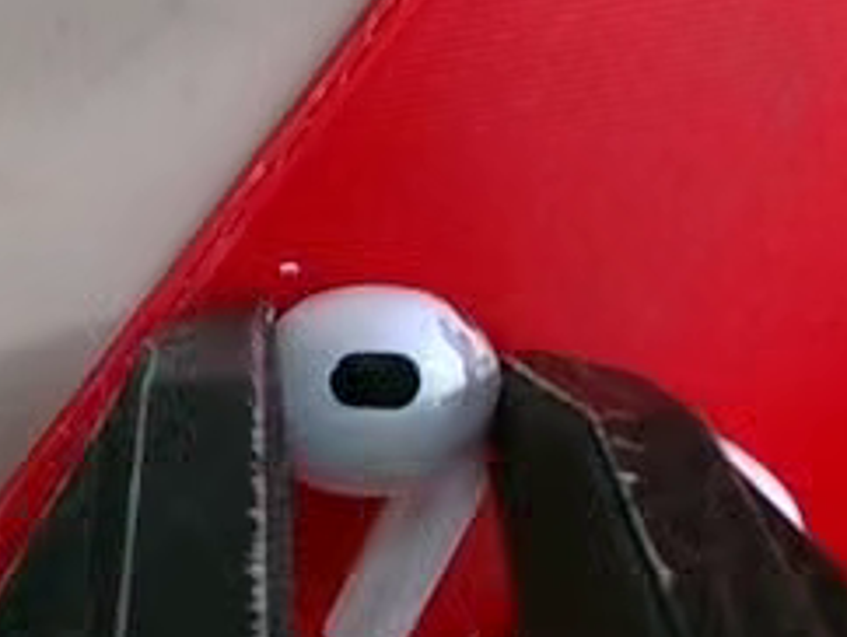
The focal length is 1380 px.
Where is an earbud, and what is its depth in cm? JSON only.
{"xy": [390, 383], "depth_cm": 9.5}
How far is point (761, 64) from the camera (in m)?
0.105
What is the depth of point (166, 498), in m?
0.072
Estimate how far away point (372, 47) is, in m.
0.100
